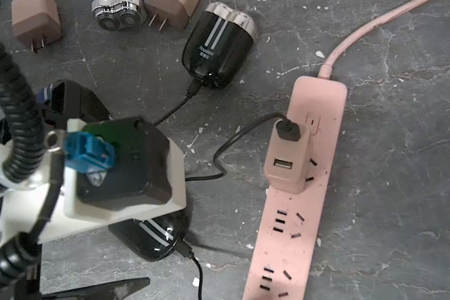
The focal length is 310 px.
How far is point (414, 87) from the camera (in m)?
0.276
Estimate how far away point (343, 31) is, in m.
0.296
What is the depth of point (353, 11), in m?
0.299
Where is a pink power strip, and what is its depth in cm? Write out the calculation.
Pixel: (293, 212)
Edge pixels: (258, 228), (315, 241)
Size in pixels = √((315 − 258)² + (241 − 228)²) = 58 px
Physical size ≈ 4.5 cm
Depth = focal length × physical size ÷ size in pixels = 310 × 4.5 ÷ 58 = 24.1 cm
